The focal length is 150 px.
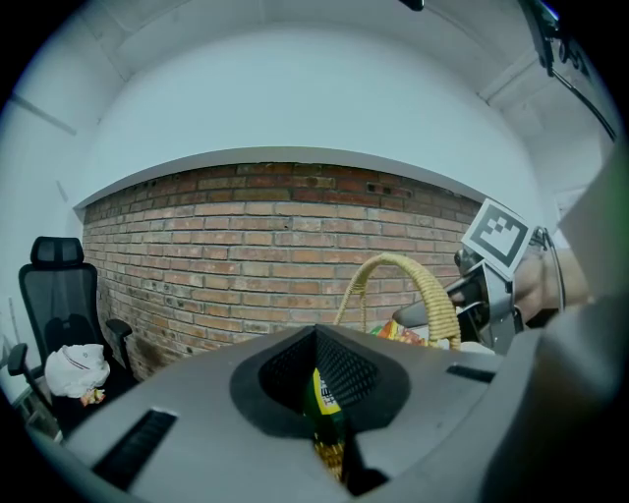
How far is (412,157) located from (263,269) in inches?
27.72

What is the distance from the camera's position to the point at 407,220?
1.921 ft

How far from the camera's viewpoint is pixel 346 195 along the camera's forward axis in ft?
1.862

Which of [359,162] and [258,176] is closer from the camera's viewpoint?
[359,162]

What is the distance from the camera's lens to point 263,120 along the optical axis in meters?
0.404

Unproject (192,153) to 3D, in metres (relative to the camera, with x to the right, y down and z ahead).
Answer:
(-0.433, -0.355, 0.387)

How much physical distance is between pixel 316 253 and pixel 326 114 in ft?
1.709

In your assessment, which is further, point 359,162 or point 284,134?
point 359,162

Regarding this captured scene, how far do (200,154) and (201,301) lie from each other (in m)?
0.570

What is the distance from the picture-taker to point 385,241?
0.577 metres

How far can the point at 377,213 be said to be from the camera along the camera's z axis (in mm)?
576

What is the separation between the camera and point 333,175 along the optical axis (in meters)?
0.565

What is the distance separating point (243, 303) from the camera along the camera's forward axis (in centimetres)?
53.4

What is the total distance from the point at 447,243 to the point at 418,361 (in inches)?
33.38

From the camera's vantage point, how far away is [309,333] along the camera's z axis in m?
0.098

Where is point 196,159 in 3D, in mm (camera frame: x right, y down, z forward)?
(-439, -350, 419)

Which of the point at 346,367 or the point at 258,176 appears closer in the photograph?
the point at 346,367

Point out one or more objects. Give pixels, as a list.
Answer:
- hoop handle (413, 276)
- yellow-and-green packet (324, 394)
